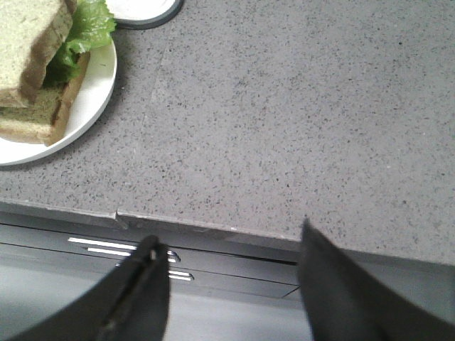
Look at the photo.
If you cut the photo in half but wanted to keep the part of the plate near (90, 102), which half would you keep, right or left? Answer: Left.
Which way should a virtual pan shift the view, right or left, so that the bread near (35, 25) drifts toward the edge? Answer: Right.
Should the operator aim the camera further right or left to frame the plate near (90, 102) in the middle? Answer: Left.
